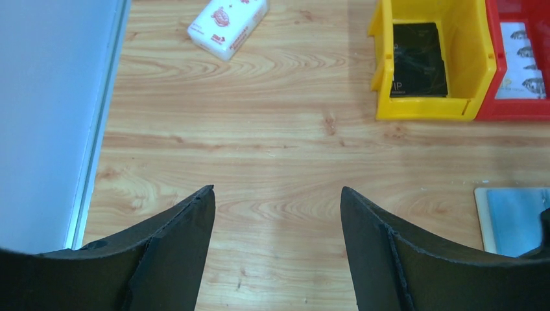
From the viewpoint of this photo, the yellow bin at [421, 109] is 13 inches away.
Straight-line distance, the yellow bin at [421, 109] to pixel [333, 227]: 7 inches.
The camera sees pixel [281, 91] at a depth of 16 inches.
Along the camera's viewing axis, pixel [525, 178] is 14 inches out.
